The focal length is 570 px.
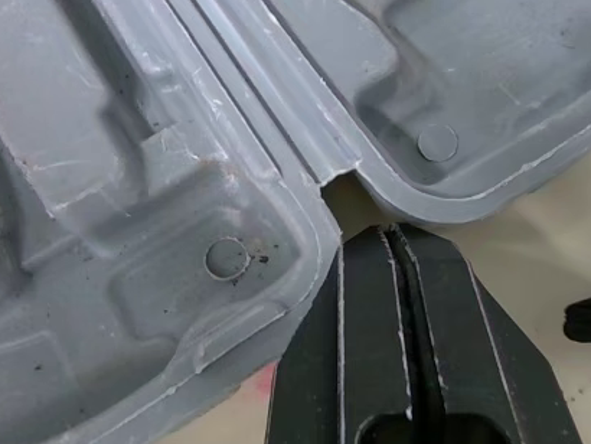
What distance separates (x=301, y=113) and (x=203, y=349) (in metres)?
0.043

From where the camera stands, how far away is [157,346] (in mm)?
105

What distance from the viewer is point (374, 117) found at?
10.9cm

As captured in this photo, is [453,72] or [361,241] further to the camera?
[453,72]

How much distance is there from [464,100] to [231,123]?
0.157ft

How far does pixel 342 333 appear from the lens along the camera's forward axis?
2.58 inches

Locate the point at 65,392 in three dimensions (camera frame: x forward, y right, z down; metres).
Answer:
(0.106, -0.042, 0.031)

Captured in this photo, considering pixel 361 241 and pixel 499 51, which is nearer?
pixel 361 241

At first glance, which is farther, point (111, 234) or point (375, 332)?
point (111, 234)

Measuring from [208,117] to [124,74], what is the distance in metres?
0.026

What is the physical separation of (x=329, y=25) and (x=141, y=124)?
42 millimetres

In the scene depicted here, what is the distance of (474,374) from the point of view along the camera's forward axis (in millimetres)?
60

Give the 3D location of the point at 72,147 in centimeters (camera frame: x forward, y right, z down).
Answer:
(10.7, -4.1, -1.4)

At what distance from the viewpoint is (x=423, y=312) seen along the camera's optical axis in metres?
0.067

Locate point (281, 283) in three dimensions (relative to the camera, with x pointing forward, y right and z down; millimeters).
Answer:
(95, -2, 10)

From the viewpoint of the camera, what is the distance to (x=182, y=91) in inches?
4.34

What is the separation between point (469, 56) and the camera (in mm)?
117

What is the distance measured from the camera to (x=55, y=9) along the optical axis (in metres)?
0.118

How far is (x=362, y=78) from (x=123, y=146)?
0.153 feet

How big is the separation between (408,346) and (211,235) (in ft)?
0.182

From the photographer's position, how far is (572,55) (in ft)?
0.378
